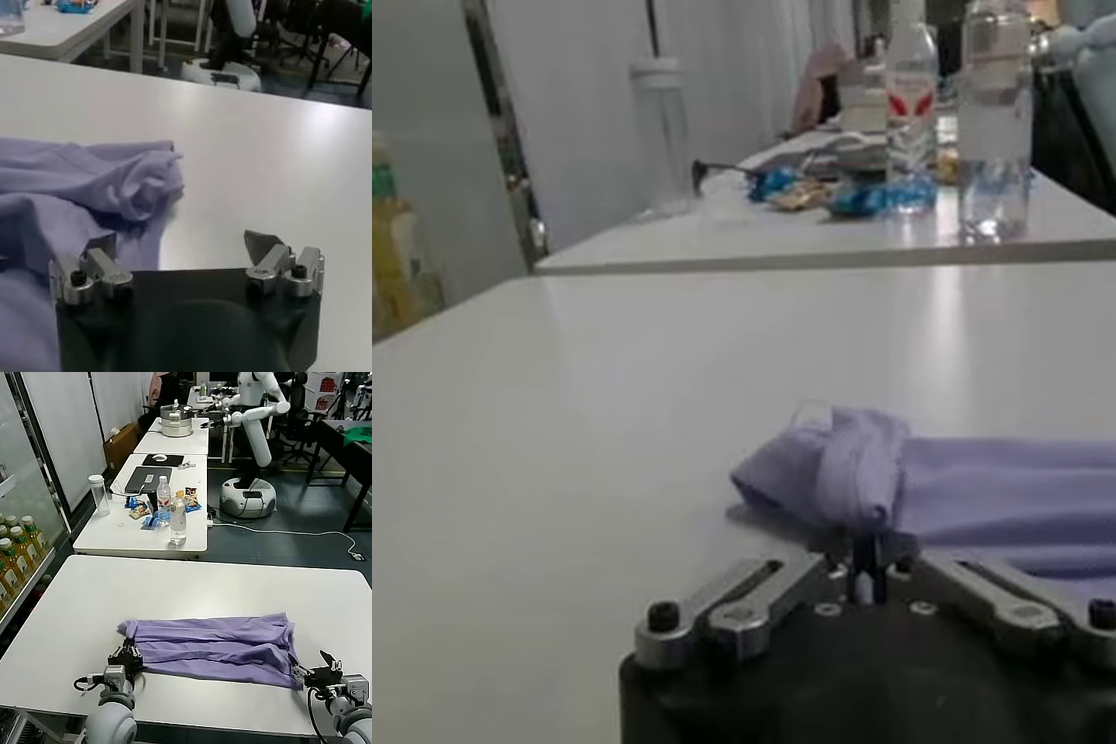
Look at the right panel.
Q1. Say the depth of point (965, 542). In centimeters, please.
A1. 24.1 centimeters

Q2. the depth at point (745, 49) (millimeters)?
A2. 4248 millimeters

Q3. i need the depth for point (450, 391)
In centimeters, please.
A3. 40.6 centimeters

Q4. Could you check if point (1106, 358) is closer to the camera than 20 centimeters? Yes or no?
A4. no

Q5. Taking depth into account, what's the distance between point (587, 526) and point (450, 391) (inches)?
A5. 7.4 inches

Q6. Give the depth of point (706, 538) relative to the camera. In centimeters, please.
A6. 24.3 centimeters

